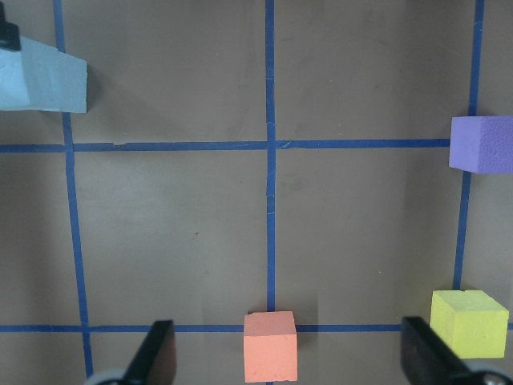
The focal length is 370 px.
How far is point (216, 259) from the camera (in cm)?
47.3
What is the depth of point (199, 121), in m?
0.444
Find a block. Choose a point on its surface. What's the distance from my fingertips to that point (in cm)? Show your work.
Where the fingertips would meet: pixel (285, 326), depth ~ 16.0 cm
Block: pixel (269, 332), depth ~ 43.3 cm
Forward = object depth - fingertip depth = 43.3 - 16.0 = 27.3 cm
Right of the fingertips ~ 0.2 cm
Down from the fingertips ~ 10.5 cm
Total distance = sqrt(forward**2 + right**2 + down**2) = sqrt(27.3**2 + 0.2**2 + 10.5**2) = 29.3 cm
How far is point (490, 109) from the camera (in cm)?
43.7
